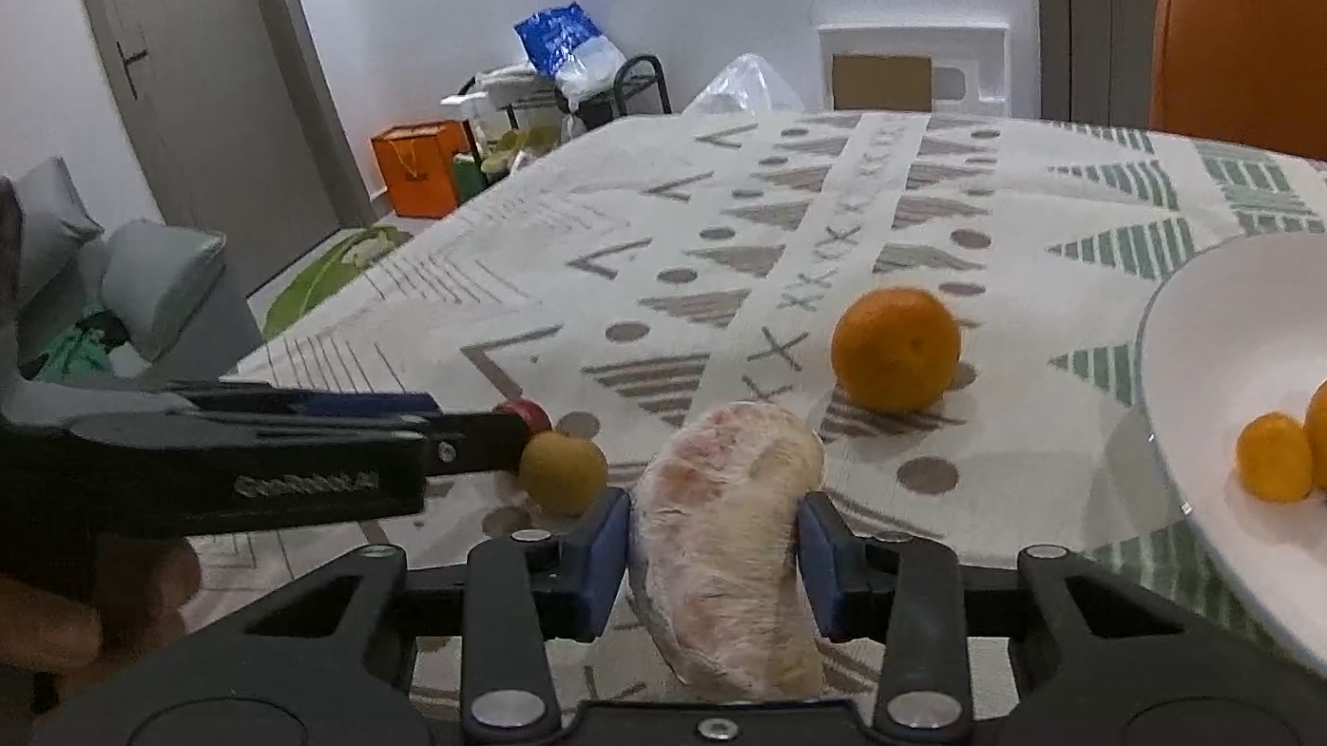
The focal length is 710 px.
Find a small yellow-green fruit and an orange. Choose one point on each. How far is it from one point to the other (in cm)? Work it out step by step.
Small yellow-green fruit: at (563, 472), depth ≈ 21.1 cm
Orange: at (895, 348), depth ≈ 21.4 cm
Gap across the image ≈ 10.9 cm
Depth gap = 21.4 − 21.1 = 0.3 cm
Distance = √(gap across the image² + depth gap²) = √(10.9² + 0.3²) = 10.9 cm
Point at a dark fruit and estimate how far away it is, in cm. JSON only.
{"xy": [531, 412], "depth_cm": 23.4}
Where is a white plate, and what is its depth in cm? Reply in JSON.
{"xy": [1255, 322], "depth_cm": 19.5}
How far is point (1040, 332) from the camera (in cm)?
24.2
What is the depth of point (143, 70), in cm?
167.0
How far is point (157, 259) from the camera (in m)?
1.232
